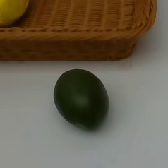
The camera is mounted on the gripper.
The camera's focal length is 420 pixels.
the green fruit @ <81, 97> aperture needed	2.7 inches
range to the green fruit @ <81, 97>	18.1 inches
